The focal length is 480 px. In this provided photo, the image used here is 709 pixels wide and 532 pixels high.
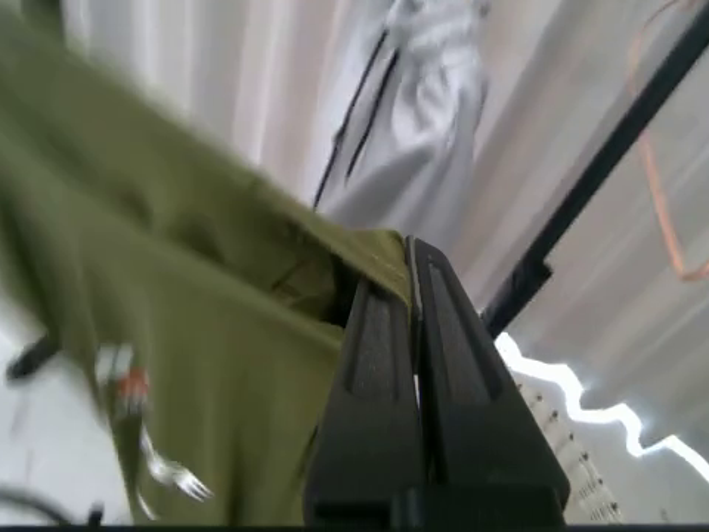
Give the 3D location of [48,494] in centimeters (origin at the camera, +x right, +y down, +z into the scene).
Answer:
(-56.8, 42.3, 88.4)

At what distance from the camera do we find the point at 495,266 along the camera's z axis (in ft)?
4.236

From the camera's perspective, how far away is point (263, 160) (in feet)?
4.828

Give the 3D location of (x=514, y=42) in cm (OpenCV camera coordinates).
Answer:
(33.0, -46.1, 97.5)

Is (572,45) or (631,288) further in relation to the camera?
(631,288)

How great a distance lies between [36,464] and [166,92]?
1079mm

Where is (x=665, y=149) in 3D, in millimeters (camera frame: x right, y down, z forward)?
(639, -239, 964)

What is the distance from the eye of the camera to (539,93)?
100.9cm

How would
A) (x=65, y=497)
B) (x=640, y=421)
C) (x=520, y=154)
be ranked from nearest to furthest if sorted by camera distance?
(x=65, y=497) → (x=520, y=154) → (x=640, y=421)

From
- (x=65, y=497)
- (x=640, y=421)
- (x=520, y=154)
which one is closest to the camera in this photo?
(x=65, y=497)

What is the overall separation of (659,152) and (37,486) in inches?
54.48

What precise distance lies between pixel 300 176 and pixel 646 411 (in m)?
1.207

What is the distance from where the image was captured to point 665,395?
127.4cm

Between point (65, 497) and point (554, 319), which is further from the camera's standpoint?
point (554, 319)

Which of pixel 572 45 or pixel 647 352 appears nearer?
pixel 572 45

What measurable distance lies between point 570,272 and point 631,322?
0.670ft

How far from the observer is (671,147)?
95.5 centimetres

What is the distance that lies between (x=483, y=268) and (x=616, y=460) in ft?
2.185

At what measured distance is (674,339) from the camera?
3.840ft

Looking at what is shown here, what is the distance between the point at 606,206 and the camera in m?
1.080

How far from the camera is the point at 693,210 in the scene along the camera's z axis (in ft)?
3.269

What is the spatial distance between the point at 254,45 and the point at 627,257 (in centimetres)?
107.6

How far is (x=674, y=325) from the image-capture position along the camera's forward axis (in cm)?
115.1
